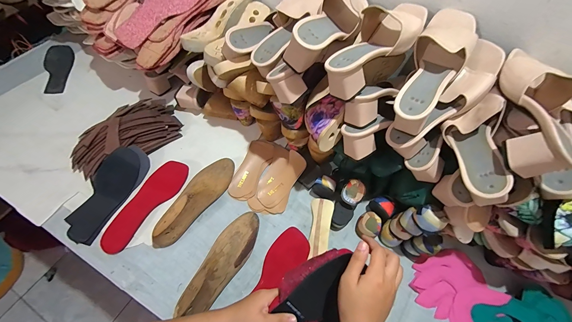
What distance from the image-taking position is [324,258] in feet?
1.269

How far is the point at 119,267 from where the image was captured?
51.9 cm

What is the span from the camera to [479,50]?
44.5cm

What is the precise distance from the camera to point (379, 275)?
317mm

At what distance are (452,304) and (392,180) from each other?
0.924 feet

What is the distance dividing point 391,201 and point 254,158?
344 mm

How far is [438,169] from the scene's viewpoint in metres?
0.484

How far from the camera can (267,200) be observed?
1.995 feet

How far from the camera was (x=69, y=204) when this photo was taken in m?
0.572

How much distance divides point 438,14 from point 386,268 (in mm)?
458

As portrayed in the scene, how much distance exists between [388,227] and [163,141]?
0.598 metres

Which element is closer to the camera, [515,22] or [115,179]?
[515,22]

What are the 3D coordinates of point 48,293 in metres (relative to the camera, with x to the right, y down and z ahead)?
(-1.087, 0.607, 1.152)

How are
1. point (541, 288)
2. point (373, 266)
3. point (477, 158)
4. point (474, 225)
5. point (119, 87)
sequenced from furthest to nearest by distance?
point (119, 87) → point (541, 288) → point (474, 225) → point (477, 158) → point (373, 266)

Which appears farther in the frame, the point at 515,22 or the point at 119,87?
the point at 119,87

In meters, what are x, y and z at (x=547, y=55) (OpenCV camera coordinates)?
(0.455, -0.183, 0.437)

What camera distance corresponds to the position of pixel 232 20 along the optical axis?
0.614 metres

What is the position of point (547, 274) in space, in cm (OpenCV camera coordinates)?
(52.1, 22.6, 50.1)

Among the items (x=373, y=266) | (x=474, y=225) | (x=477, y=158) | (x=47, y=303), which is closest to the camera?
(x=373, y=266)

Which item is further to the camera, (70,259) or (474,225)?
(70,259)

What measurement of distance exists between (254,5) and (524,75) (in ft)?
1.882

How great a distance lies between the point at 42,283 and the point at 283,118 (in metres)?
1.469

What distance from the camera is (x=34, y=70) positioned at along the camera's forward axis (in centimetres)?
76.1
